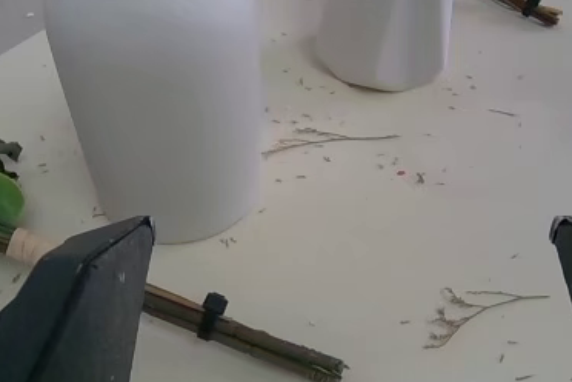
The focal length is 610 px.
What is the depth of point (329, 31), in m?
0.327
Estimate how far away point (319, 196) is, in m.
0.282
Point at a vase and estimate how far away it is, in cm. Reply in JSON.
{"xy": [149, 2], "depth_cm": 18.5}
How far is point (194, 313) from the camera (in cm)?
22.2
